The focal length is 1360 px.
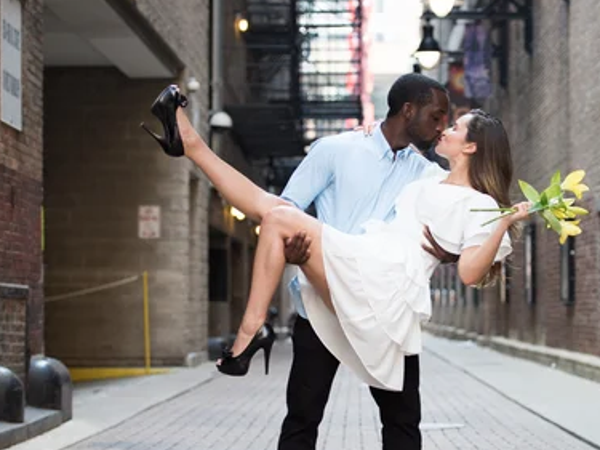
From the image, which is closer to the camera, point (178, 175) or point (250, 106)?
point (178, 175)

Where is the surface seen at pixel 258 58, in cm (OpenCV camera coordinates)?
(-106, -427, 3505)

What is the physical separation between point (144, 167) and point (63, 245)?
1875 millimetres

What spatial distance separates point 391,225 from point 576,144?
1823 centimetres

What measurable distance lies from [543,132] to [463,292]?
1808 centimetres

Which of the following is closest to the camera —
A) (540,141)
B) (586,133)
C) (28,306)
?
(28,306)

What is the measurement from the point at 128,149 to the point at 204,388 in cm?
589

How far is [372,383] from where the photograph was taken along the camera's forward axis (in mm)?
5582

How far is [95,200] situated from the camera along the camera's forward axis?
22.7 m

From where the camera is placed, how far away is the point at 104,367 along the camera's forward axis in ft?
73.7

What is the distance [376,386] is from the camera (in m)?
5.64

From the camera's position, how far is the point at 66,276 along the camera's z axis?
74.2 ft

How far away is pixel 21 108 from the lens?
12562mm

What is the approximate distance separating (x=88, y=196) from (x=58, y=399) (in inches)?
420

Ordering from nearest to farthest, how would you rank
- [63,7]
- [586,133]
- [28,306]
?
[28,306]
[63,7]
[586,133]

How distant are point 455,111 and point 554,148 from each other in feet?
34.4

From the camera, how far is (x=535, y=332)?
28.3 metres

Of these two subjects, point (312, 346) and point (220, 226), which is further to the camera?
point (220, 226)

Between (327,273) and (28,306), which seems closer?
(327,273)

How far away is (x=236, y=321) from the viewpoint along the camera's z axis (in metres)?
36.9

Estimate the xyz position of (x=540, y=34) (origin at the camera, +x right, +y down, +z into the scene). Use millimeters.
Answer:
(4925, -3909, 27770)

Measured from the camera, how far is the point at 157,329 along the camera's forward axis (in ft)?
74.4

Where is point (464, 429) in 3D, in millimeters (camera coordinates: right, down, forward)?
(1494, 1857, 12207)
